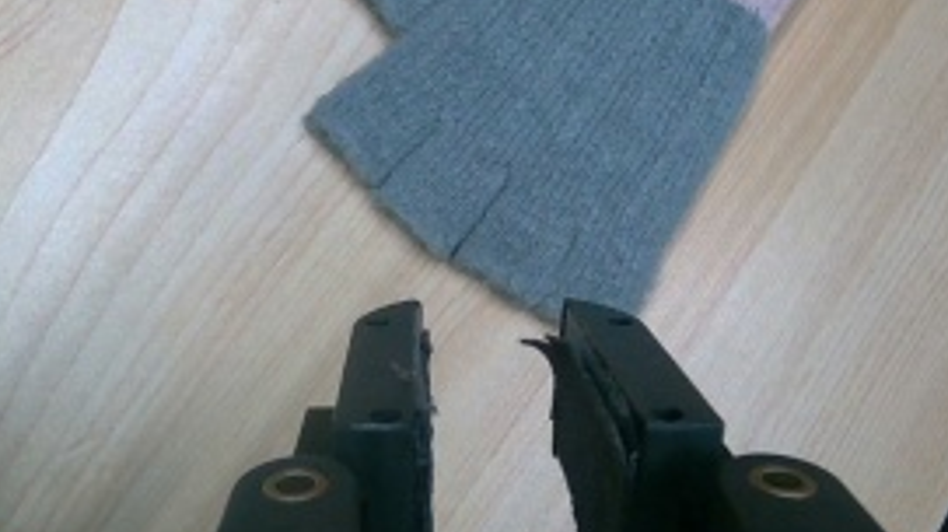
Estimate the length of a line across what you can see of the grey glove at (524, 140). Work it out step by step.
True size ≈ 10.7 cm
Edges: (320, 140), (725, 140)
Size in pixels = 725 − 320 = 405 px
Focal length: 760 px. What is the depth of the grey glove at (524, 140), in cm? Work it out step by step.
Depth = focal length × true size ÷ size in pixels = 760 × 10.7 ÷ 405 = 20.1 cm
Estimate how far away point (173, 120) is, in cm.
18.1
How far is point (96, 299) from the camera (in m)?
0.17
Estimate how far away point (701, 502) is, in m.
0.08
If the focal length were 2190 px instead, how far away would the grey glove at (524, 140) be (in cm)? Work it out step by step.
Depth = focal length × true size ÷ size in pixels = 2190 × 10.7 ÷ 405 = 57.9 cm
